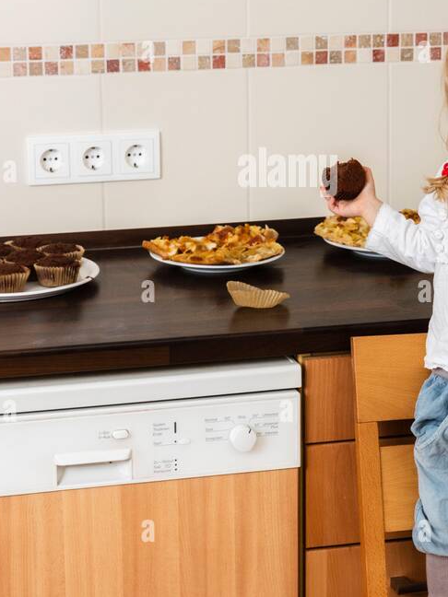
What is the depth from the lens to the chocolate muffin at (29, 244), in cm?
220.9
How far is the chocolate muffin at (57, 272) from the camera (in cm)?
201.8
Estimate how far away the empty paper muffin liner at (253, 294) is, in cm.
193.8
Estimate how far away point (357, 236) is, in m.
2.27
